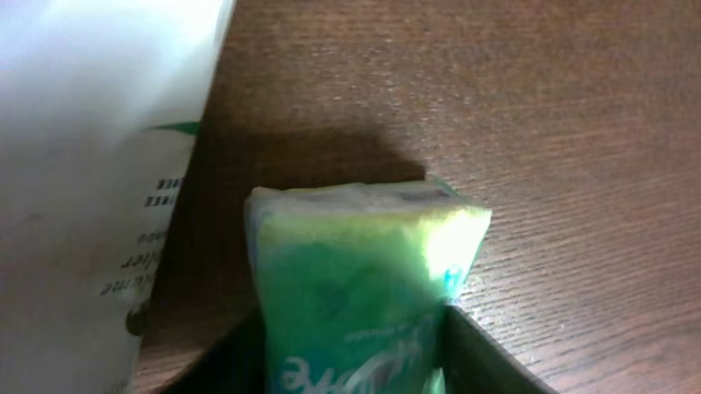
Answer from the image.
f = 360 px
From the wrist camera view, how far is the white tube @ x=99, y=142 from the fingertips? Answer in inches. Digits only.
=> 2.9
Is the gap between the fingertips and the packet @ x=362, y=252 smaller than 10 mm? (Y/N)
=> N
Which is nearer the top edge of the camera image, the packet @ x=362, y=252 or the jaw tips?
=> the packet @ x=362, y=252
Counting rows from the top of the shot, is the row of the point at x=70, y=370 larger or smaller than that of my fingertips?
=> larger
